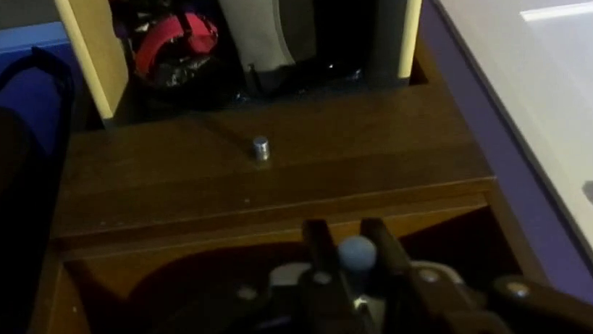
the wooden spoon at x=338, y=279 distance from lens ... Not in frame.
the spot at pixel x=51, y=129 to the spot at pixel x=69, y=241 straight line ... 729 millimeters.
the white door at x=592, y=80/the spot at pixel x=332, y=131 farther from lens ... The white door at x=592, y=80.
